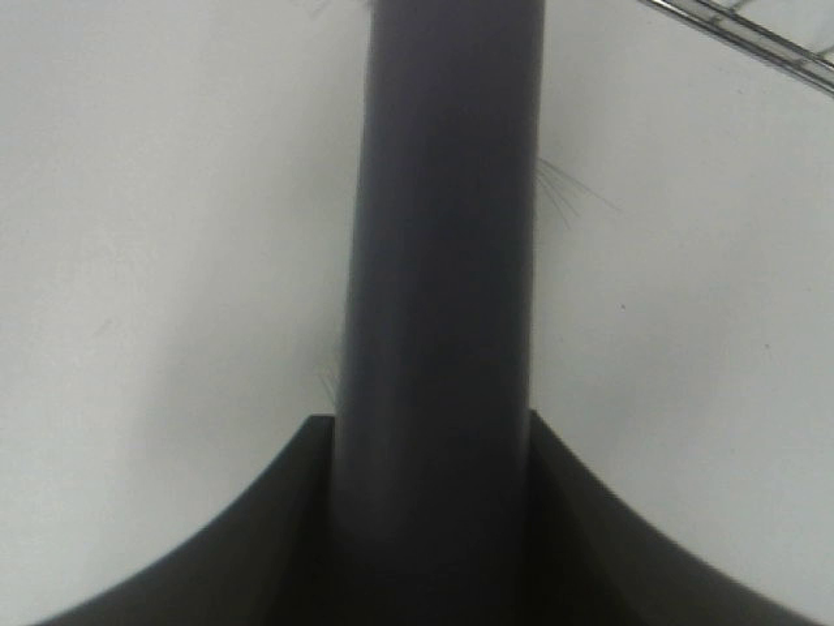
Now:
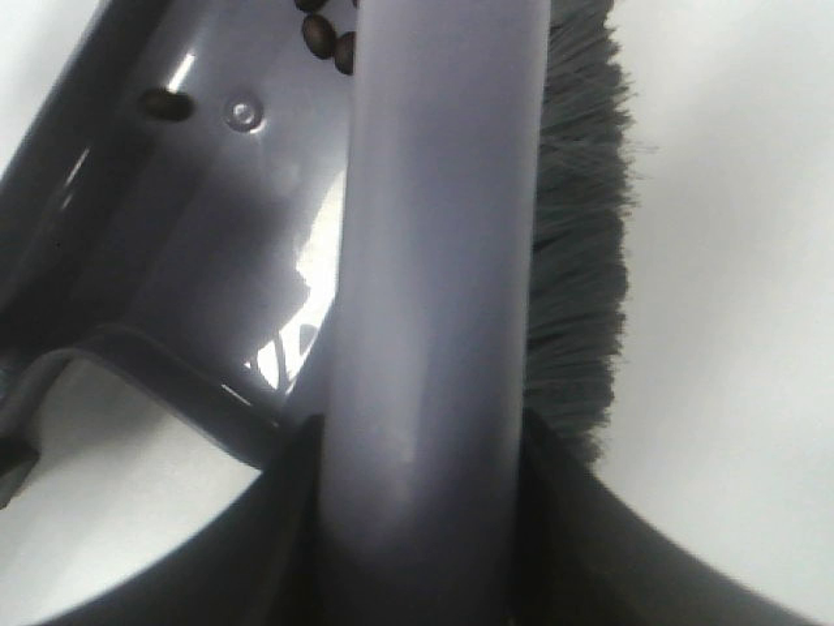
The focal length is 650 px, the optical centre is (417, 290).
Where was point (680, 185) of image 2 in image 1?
out of view
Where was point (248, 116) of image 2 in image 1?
out of view
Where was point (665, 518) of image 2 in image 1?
out of view
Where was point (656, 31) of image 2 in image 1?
out of view
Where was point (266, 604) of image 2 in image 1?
on the gripper
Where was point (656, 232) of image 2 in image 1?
out of view
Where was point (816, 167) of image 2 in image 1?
out of view
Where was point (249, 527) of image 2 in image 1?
on the gripper
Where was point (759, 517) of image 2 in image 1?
out of view
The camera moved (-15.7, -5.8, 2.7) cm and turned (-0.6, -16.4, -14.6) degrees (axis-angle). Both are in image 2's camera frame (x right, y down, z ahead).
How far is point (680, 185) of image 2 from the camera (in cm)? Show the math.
Same point in image 1: out of view, so can't triangulate
Depth by eye ≈ 17.0 cm
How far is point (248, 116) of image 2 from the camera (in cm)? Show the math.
Same point in image 1: out of view, so can't triangulate
Depth by eye ≈ 17.8 cm
